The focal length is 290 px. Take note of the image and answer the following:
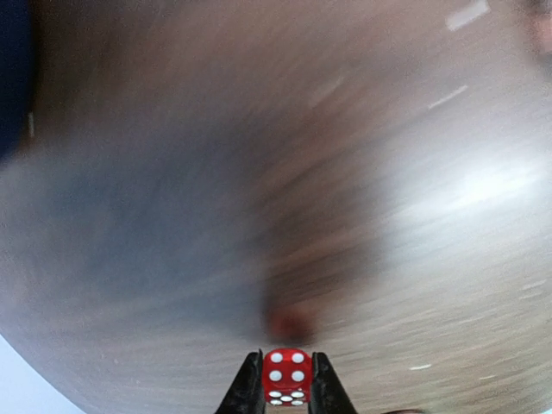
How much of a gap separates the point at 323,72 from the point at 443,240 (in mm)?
58

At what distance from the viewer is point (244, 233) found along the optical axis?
0.271ft

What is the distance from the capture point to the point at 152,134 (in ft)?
0.234

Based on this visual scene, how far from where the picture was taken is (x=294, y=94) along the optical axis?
6.4 cm

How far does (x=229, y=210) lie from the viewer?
0.080 meters

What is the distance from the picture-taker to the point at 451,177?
2.68 inches

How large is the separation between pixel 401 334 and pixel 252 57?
4.04 inches

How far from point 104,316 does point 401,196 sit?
0.438 feet

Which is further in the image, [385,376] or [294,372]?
[385,376]

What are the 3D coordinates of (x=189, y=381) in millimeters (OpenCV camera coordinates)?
(-50, 87, 131)

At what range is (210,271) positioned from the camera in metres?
0.091

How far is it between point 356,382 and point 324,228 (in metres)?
0.083

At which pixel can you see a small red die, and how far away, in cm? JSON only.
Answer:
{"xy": [286, 373], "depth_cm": 8.1}

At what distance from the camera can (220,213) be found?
0.080 metres

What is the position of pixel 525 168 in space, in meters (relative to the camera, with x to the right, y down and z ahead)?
(0.070, -0.014, 0.063)

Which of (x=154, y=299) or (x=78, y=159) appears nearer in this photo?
(x=78, y=159)

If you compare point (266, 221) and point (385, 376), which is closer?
point (266, 221)

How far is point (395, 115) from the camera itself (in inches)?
2.47
